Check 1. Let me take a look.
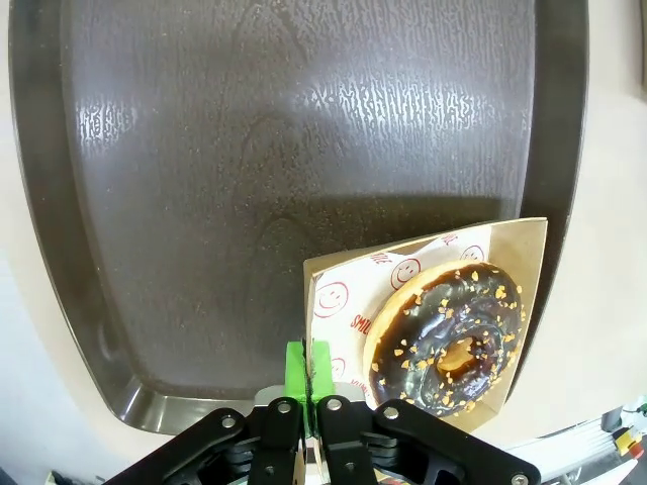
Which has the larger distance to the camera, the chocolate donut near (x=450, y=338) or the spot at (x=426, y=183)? spot at (x=426, y=183)
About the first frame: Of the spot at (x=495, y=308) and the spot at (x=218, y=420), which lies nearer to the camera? spot at (x=218, y=420)
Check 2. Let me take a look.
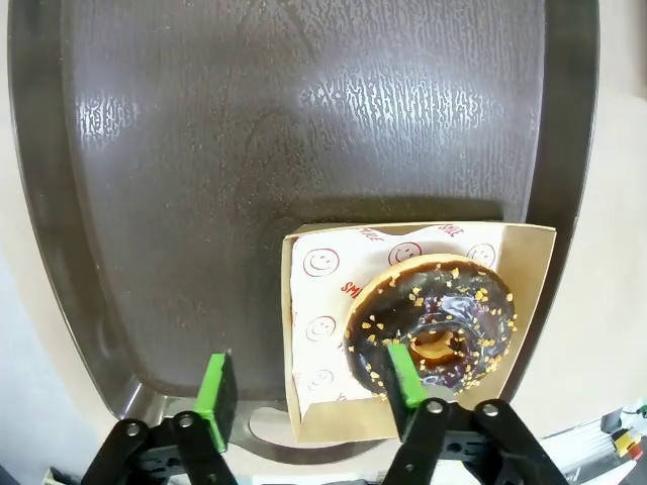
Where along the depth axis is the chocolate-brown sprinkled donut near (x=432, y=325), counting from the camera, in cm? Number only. 16.8
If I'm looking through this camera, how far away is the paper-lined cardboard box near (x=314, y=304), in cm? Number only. 17.0
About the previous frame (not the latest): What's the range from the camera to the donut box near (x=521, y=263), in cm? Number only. 16.8
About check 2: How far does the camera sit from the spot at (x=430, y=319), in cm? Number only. 16.6
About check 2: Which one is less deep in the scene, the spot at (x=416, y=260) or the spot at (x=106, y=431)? spot at (x=416, y=260)
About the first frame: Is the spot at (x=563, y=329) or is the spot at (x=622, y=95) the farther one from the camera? spot at (x=563, y=329)
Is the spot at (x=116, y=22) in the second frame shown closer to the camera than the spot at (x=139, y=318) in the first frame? Yes
